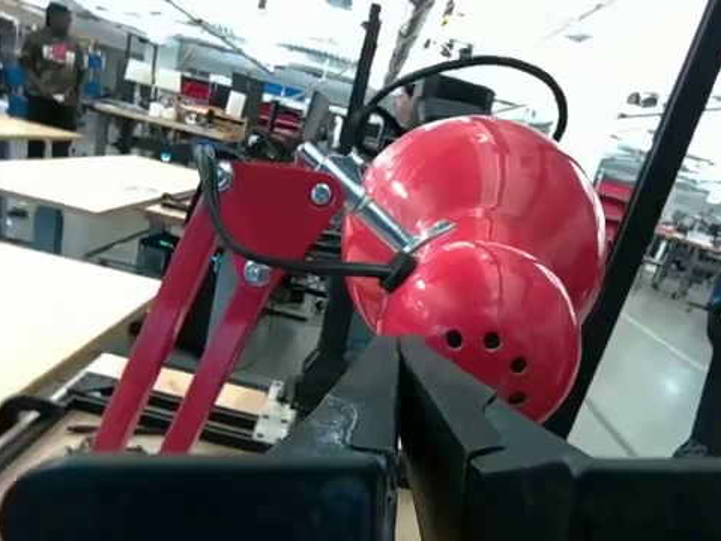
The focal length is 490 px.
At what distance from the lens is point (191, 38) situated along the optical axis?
514.0 centimetres

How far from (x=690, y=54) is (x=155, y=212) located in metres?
2.119

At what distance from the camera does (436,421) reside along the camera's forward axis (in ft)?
0.235

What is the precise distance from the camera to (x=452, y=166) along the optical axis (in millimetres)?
183

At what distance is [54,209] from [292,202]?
2.398 meters

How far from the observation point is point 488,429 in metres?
0.064

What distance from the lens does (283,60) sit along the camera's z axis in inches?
205.31

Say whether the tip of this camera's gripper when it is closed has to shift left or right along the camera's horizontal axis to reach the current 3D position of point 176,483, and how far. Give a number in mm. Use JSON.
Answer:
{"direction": "left", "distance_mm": 22}

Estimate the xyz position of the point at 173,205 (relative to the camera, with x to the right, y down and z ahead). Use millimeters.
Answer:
(-929, -324, 2401)

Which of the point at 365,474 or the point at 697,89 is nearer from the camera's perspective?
the point at 365,474

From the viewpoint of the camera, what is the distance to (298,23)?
5.114 meters

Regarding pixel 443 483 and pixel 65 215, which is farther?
pixel 65 215

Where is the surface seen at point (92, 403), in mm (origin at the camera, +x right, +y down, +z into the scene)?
(-416, 206, 743)

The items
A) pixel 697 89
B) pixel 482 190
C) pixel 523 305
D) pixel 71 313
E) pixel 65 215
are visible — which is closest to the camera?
pixel 523 305

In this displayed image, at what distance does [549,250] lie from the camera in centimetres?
17.5

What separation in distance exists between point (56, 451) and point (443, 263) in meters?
0.710

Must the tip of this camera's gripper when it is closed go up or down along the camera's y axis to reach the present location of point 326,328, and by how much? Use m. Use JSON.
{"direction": "down", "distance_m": 0.065}

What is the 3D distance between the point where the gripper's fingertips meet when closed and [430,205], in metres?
0.083

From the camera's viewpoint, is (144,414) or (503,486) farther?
(144,414)

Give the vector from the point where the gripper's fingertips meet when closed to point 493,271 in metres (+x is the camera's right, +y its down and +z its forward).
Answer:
(0.029, -0.020, 0.031)

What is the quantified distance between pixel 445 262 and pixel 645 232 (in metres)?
0.615

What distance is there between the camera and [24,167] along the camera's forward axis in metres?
2.383

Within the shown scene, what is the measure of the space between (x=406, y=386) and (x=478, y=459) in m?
0.032

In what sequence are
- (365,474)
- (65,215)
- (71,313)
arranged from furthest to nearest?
(65,215) → (71,313) → (365,474)

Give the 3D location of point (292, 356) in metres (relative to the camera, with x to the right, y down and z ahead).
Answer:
(-0.399, 0.503, 2.826)

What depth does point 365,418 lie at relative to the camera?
0.067 m
